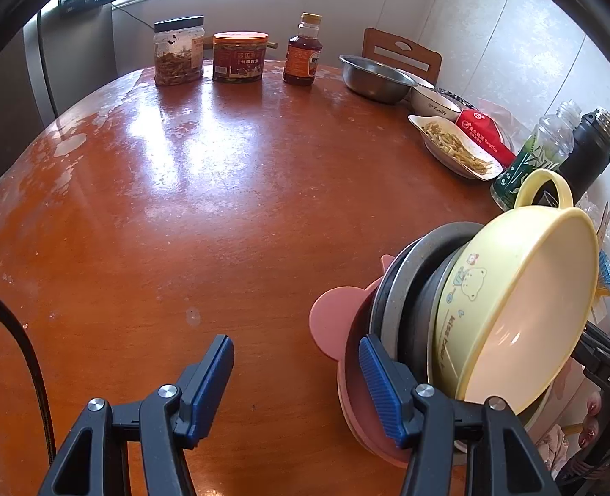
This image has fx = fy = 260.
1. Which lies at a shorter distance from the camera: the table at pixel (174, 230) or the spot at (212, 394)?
spot at (212, 394)
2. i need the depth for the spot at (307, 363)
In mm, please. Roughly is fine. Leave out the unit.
156
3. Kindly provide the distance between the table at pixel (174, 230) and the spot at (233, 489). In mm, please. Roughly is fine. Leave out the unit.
195
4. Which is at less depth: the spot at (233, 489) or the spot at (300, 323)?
spot at (233, 489)
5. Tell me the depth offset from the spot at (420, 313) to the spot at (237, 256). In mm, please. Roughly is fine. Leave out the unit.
76
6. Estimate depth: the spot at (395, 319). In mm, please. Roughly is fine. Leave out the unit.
118
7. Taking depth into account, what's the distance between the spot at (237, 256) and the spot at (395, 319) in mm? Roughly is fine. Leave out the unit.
123
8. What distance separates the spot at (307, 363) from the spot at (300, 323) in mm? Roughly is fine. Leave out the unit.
29
